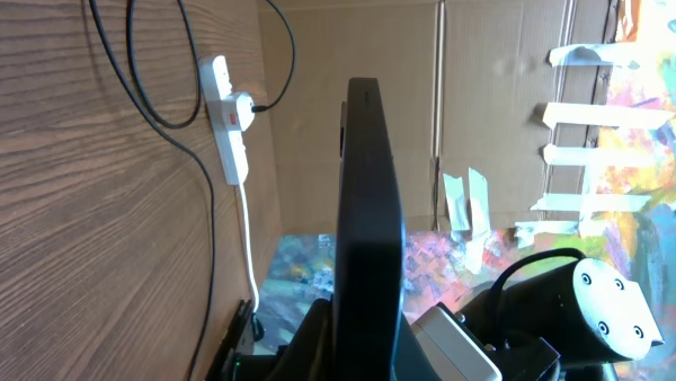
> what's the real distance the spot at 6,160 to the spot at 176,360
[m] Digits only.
0.300
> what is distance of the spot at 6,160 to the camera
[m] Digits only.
0.230
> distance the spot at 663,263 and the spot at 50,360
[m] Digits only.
1.538
